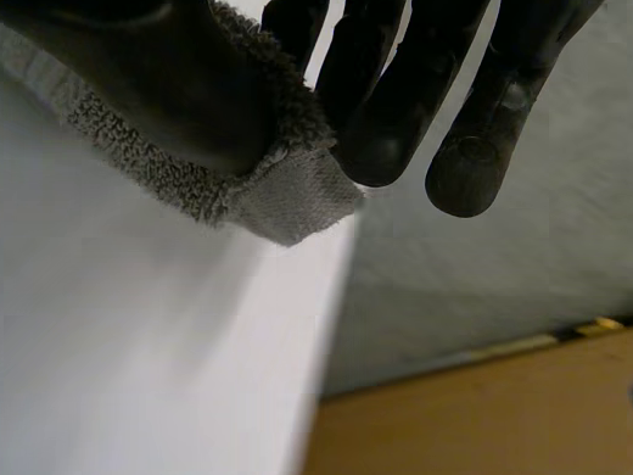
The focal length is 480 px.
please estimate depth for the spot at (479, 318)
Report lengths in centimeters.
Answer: 88.4 centimeters
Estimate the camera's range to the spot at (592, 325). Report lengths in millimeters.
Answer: 860 millimeters
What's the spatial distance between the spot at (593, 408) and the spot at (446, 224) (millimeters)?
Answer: 375 millimeters
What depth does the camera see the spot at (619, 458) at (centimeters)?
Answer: 71.2 centimeters
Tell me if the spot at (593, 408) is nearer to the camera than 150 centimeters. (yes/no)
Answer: Yes
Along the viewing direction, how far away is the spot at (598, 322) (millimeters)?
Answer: 838 millimeters
